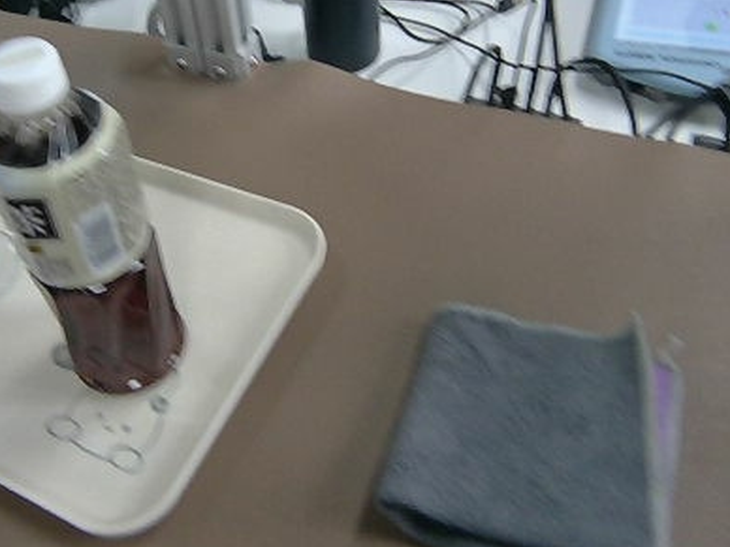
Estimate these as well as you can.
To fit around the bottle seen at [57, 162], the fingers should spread 6cm.
